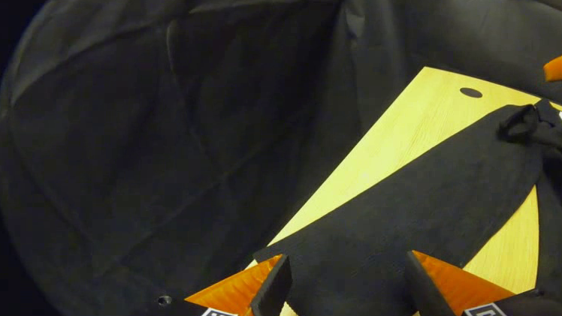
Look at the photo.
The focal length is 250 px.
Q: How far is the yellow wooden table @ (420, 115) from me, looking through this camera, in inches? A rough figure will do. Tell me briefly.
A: From the viewpoint of this photo, the yellow wooden table @ (420, 115) is 12 in away.
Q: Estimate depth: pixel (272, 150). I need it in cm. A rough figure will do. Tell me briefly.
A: Pixel (272, 150) lies at roughly 53 cm from the camera.
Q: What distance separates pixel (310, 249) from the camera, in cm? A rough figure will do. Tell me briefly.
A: The estimated depth of pixel (310, 249) from the camera is 18 cm.
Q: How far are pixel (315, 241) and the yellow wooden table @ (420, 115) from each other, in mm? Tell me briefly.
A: Measured point to point, pixel (315, 241) and the yellow wooden table @ (420, 115) are 273 mm apart.
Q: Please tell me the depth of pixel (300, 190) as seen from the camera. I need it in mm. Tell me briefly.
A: The camera is separated from pixel (300, 190) by 624 mm.
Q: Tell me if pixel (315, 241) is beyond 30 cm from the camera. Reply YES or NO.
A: NO
